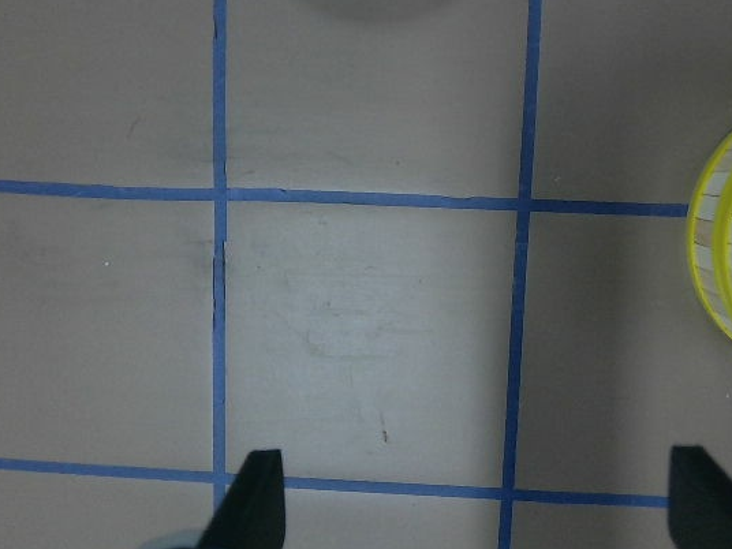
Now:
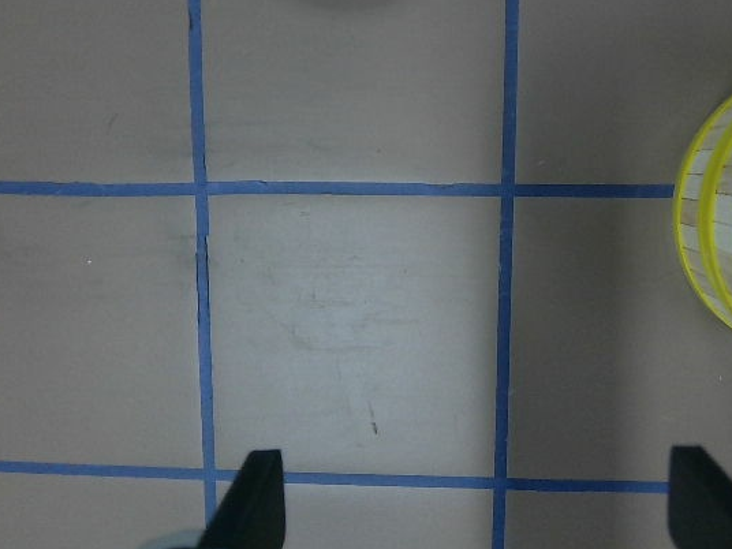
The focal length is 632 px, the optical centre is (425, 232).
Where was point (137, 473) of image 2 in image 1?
[147, 474]
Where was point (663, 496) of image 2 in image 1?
[664, 509]
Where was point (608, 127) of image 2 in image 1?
[625, 146]
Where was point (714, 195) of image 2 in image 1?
[730, 218]
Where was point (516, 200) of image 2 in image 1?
[532, 214]
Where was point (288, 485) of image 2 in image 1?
[296, 490]
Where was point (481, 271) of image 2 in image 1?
[495, 284]
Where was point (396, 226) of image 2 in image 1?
[413, 237]
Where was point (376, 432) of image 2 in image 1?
[386, 440]
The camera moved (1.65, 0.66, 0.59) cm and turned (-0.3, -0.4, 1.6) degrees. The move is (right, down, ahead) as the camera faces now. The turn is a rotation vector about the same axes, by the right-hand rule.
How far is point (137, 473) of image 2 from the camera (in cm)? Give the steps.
In image 1: (147, 474)
Lens distortion: small
Without the rotation = (147, 474) rotated by (0.3, 0.4, -1.6) degrees = (160, 477)
Shift in x = 160 - 137 = 23 px
Pixels from centre = 160 - 425 = -265 px
Depth = (focal length * move right - pixels from centre * move ahead) / shift = (632 * 1.65 - (-265) * 0.59) / 23 = (1042.8 - (-156.35)) / 23 = 1199.15 / 23 = 52.1 cm
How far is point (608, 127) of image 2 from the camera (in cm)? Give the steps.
In image 1: (625, 146)
Lens distortion: small
Without the rotation = (625, 146) rotated by (0.3, 0.4, -1.6) degrees = (627, 137)
Shift in x = 627 - 608 = 19 px
Pixels from centre = 627 - 425 = 202 px
Depth = (focal length * move right - pixels from centre * move ahead) / shift = (632 * 1.65 - 202 * 0.59) / 19 = (1042.8 - 119.18) / 19 = 923.62 / 19 = 48.6 cm
